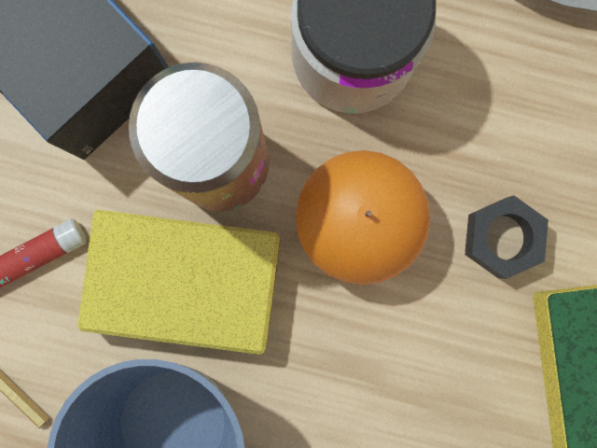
Q: Of the nut at (531, 237) and the can at (201, 135), which lies nearer to the camera?
A. the can
B. the nut
A: A.
Q: What distance is point (286, 132) from the camera at?
A. 484 mm
B. 82 mm
C. 148 mm
D. 267 mm
A: A.
Q: Work out how far the sponge at (179, 282) is from the camera's viewpoint.
A. 449 mm
B. 829 mm
A: A.
Q: Need to know if point (474, 244) is further from the camera than point (229, 191).
A. Yes
B. No
A: A.
Q: What is the Euclidean distance between point (286, 132) and the sponge at (179, 282)?
A. 208 mm
B. 103 mm
A: B.
